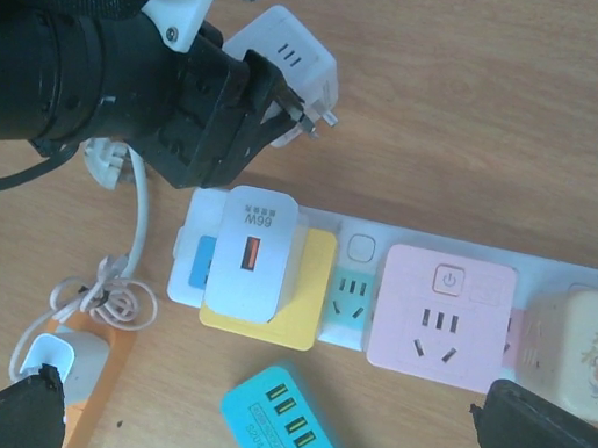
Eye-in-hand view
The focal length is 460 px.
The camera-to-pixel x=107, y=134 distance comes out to 19.1 centimetres.
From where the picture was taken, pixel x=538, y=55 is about 32.4 centimetres away.
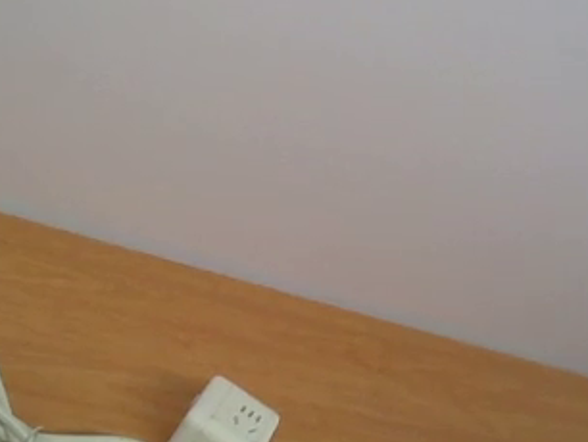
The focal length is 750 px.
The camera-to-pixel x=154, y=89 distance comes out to 61.6 centimetres.
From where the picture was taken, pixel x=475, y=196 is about 75.8 centimetres away.
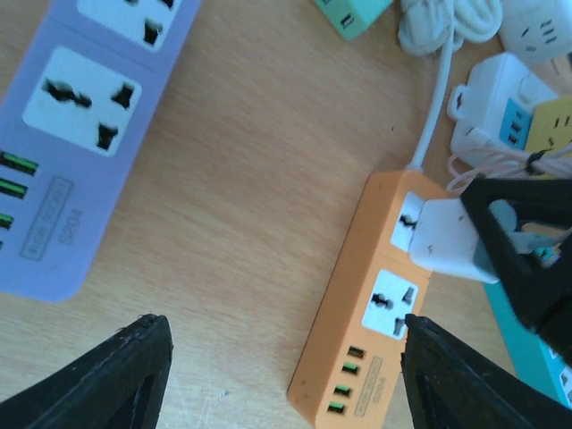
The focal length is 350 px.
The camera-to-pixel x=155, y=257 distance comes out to 17.8 centimetres.
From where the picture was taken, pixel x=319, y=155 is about 21.8 centimetres away.
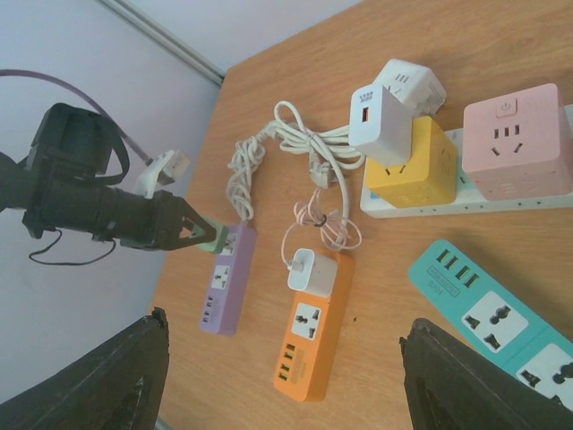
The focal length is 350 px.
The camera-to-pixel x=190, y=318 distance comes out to 58.3 centimetres.
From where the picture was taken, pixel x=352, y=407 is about 34.4 centimetres away.
